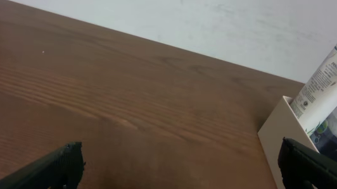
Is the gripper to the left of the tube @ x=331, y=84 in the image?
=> Yes.
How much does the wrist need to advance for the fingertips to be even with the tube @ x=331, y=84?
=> Roughly 7 in.
